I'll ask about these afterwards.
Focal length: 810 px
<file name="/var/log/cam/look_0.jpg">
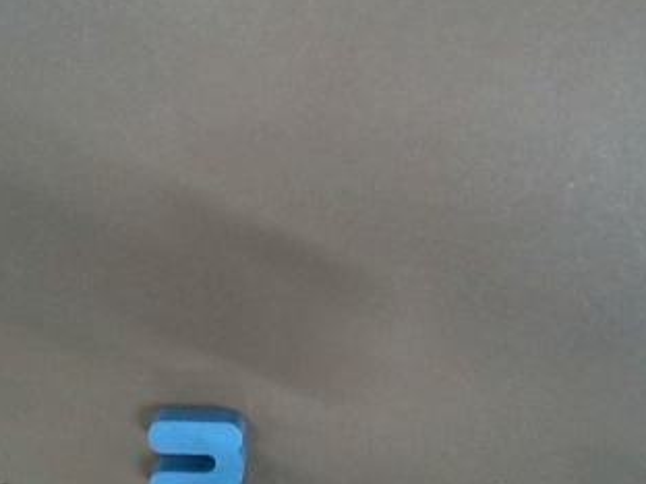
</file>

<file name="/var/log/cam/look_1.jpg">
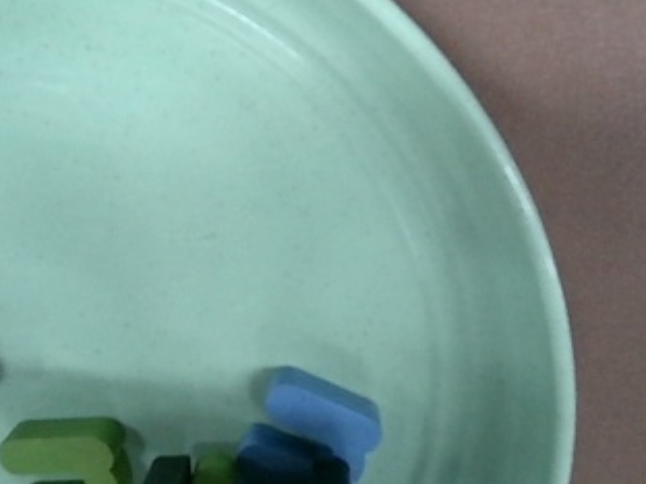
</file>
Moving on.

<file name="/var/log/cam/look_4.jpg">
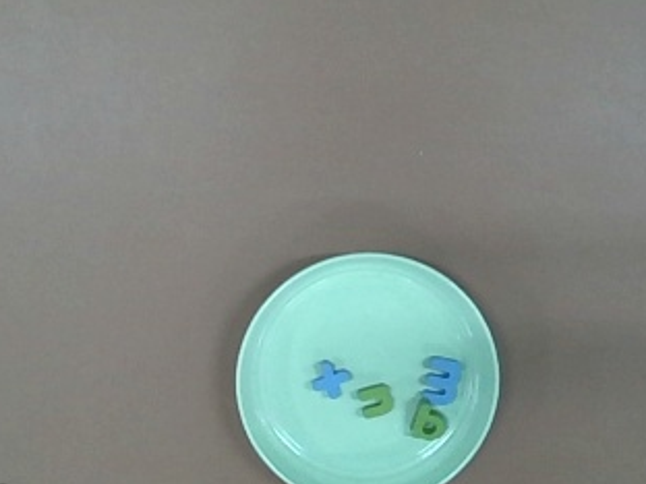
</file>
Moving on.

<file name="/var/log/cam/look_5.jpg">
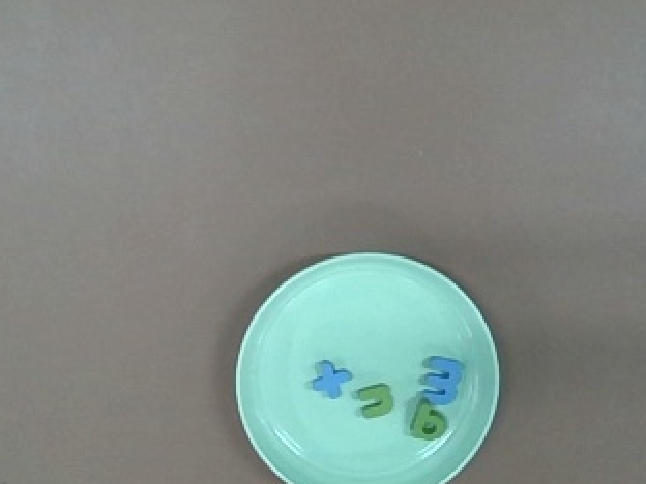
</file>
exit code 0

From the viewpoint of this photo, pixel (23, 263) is 61 cm away.
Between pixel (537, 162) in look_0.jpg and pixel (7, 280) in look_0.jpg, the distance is 13 cm.
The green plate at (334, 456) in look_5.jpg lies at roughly 64 cm from the camera.
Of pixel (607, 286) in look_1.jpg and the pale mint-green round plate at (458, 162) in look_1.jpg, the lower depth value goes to the pale mint-green round plate at (458, 162) in look_1.jpg.
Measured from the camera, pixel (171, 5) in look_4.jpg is 60 cm away.
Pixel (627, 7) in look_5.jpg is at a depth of 62 cm.
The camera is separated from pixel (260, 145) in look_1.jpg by 15 cm.
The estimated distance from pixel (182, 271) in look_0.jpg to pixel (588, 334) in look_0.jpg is 10 cm.
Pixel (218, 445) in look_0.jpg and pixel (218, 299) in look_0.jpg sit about 4 cm from each other.
